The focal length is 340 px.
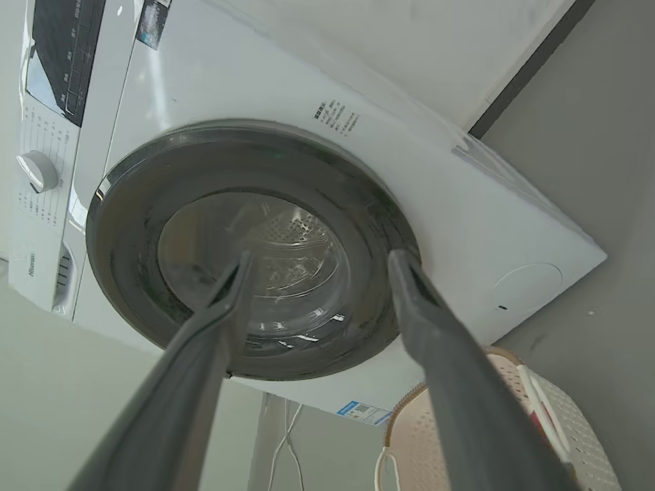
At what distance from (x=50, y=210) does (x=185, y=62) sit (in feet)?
1.07

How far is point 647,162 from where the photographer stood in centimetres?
55.6

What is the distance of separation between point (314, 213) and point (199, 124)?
17.4 cm

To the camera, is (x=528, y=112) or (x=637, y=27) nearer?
(x=637, y=27)

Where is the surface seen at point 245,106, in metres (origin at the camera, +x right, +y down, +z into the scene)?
(-0.096, -0.162, 0.386)

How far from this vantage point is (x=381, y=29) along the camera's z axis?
0.84 metres

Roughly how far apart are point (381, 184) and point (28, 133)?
18.49 inches

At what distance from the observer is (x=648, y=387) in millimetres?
438

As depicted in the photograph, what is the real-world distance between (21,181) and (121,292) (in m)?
0.21

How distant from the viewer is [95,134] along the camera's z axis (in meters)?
0.41

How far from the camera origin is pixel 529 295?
56.5 centimetres

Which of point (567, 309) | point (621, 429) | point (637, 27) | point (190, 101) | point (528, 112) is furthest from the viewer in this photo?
point (528, 112)

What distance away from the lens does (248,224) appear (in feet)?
1.80

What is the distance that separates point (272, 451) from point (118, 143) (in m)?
1.32

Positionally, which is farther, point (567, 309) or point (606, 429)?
point (567, 309)

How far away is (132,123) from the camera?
40.2 cm

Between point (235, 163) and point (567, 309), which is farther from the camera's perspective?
point (567, 309)

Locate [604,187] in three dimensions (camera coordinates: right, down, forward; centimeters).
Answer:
(49.9, -10.5, 60.9)

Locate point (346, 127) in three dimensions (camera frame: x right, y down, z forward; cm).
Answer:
(2.1, -13.9, 40.0)

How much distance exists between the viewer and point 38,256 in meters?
0.55

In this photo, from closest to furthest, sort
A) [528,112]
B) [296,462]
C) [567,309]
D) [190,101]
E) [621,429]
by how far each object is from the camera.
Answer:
[190,101], [621,429], [567,309], [528,112], [296,462]

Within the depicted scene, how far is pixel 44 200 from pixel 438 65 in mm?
916

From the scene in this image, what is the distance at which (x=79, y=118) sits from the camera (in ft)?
1.33
